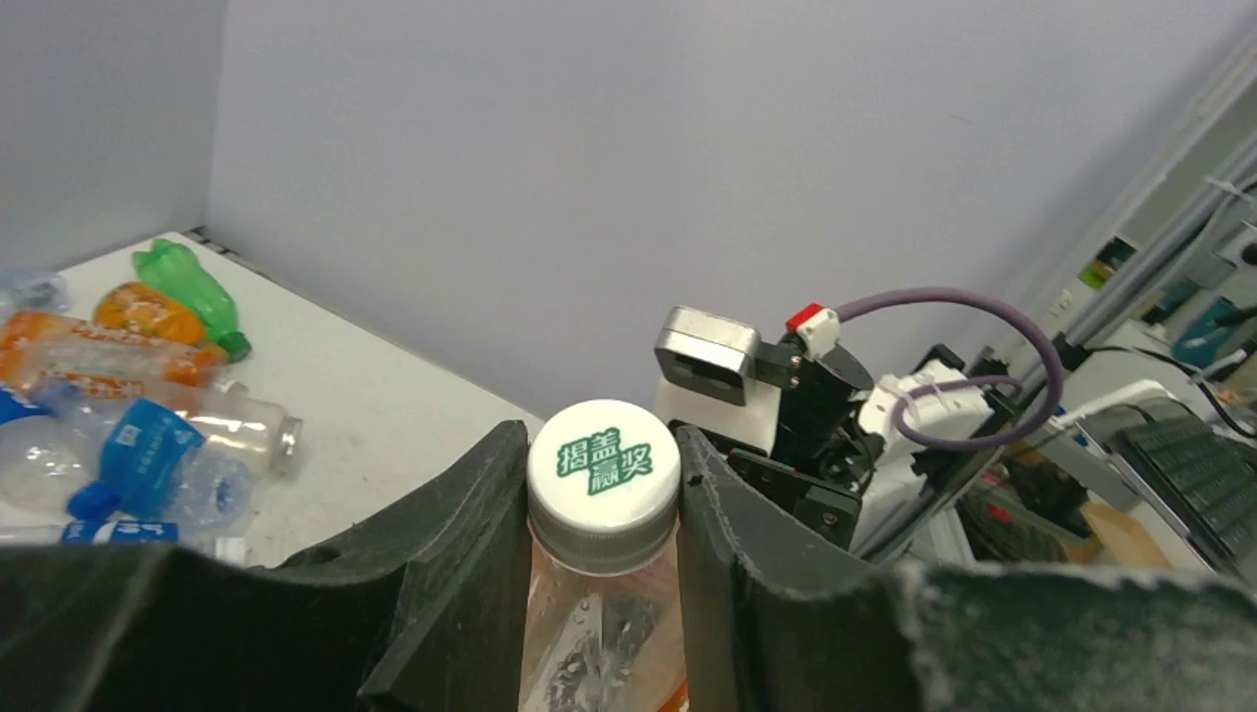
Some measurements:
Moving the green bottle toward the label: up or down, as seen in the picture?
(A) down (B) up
A

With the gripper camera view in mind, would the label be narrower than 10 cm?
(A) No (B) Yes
B

